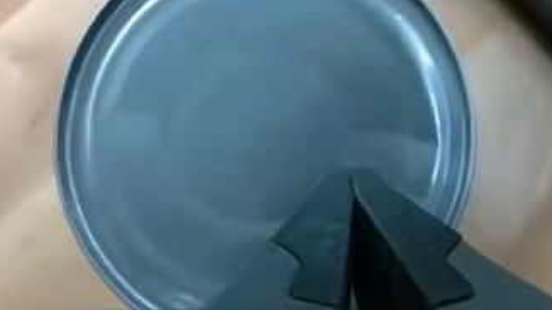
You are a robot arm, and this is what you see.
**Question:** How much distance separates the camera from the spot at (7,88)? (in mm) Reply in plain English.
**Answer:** 151 millimeters or so.

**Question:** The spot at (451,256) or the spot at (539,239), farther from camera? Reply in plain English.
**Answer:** The spot at (539,239) is farther.

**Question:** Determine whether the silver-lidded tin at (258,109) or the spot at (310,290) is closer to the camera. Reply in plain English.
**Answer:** The nearer one is the spot at (310,290).

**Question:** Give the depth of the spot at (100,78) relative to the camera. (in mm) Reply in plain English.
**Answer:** Roughly 122 millimeters.

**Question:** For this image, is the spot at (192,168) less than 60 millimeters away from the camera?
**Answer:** No.

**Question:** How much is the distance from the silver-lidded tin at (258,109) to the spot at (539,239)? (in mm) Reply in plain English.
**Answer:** Somewhere around 76 millimeters.

